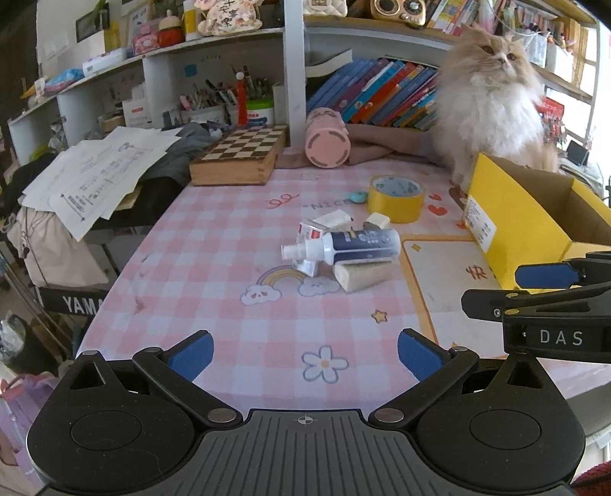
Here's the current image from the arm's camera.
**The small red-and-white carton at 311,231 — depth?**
29.7 cm

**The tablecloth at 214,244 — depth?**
36.5 cm

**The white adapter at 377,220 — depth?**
35.8 cm

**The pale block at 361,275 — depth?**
28.8 cm

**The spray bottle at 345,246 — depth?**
27.0 cm

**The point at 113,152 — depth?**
53.4 cm

